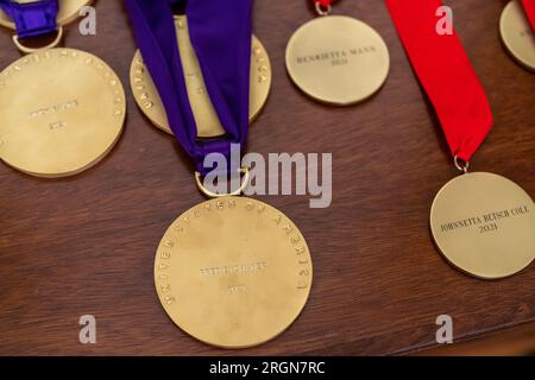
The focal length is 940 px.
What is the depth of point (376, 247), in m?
0.460
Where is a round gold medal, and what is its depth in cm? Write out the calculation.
Pixel: (233, 272)
Endpoints: (155, 267), (312, 277)
Apparent size = √((312 - 155)² + (277 - 267)²) = 157 px
Physical size ≈ 7.4 cm
Depth = focal length × physical size / apparent size = 940 × 7.4 / 157 = 44.3 cm
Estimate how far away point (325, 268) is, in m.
0.453
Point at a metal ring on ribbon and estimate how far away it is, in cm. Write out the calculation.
Pixel: (224, 195)
Endpoints: (199, 188), (247, 182)
Apparent size = √((247 - 199)² + (188 - 182)²) = 48 px
Physical size ≈ 2.5 cm
Depth = focal length × physical size / apparent size = 940 × 2.5 / 48 = 49.0 cm
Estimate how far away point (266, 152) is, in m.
0.481
